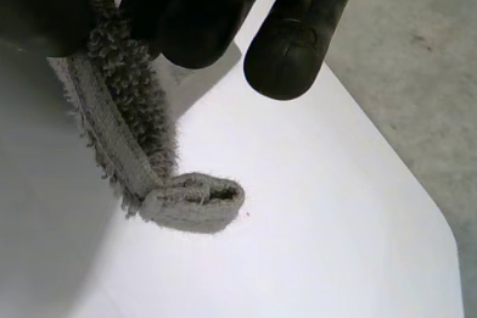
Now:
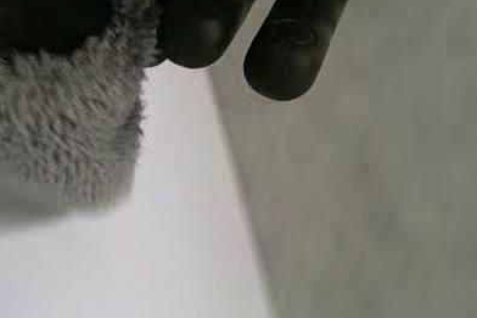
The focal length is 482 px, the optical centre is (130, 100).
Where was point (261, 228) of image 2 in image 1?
[338, 67]
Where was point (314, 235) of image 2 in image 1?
[390, 51]
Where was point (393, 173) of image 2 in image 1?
out of view
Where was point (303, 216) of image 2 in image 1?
[373, 38]
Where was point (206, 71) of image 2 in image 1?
out of view
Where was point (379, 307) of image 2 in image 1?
out of view
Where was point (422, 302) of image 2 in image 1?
out of view
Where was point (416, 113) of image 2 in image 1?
out of view
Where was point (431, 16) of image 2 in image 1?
out of view
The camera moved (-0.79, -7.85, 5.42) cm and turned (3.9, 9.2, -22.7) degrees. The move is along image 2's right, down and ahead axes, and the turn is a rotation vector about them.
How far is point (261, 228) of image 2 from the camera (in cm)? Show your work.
Same point in image 1: (338, 67)
Lens distortion: small
Corrected for the turn = (338, 67) rotated by (-3.9, -9.2, 22.7) degrees = (244, 164)
Parallax in y = 164 - 228 = -64 px
Pixels from centre = 164 - 100 = 64 px
Depth = (focal length * move down - pixels from centre * move ahead) / parallax = (482 * (-7.85) - 64 * 5.42) / (-64) = (-3783.7 - 346.88) / (-64) = -4130.58 / (-64) = 64.5 cm
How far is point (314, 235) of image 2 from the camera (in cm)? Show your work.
Same point in image 1: (390, 51)
Lens distortion: small
Corrected for the turn = (390, 51) rotated by (-3.9, -9.2, 22.7) degrees = (292, 168)
Parallax in y = 168 - 235 = -67 px
Pixels from centre = 168 - 100 = 68 px
Depth = (focal length * move down - pixels from centre * move ahead) / parallax = (482 * (-7.85) - 68 * 5.42) / (-67) = (-3783.7 - 368.56) / (-67) = -4152.26 / (-67) = 62.0 cm
